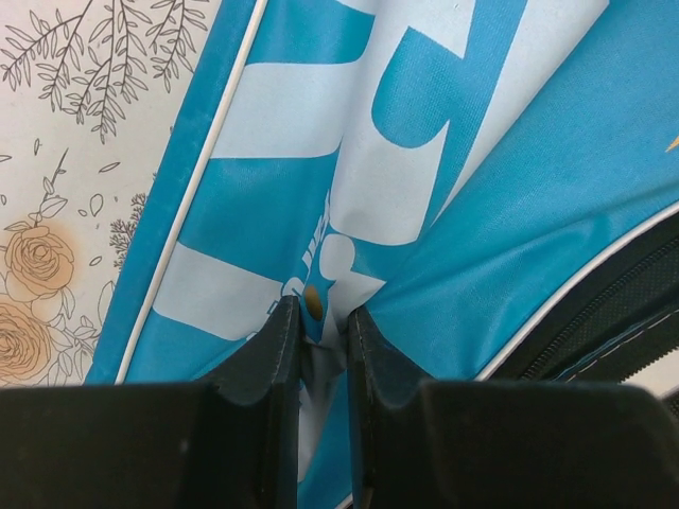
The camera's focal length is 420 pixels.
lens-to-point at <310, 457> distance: 6.2 inches.
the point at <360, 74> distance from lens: 4.8 inches.
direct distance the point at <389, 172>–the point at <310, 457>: 4.4 inches.
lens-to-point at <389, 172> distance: 4.8 inches.
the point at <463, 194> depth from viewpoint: 5.4 inches.
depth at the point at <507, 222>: 5.6 inches.
